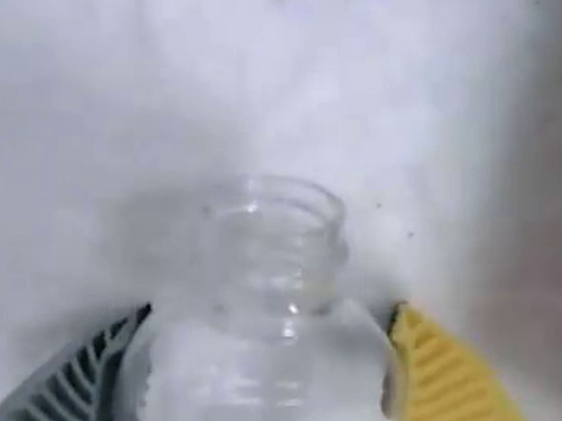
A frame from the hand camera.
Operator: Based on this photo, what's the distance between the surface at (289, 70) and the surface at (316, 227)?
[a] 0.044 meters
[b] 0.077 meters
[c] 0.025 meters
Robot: c
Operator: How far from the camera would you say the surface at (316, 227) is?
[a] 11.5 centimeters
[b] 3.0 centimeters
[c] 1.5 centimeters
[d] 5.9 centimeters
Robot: a
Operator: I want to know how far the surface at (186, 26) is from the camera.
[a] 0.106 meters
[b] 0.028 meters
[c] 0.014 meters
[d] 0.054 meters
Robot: a
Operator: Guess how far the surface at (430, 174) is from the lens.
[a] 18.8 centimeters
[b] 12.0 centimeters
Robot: b
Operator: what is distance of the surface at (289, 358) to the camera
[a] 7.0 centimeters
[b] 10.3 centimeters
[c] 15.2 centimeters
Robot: b
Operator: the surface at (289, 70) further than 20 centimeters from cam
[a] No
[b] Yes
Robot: a
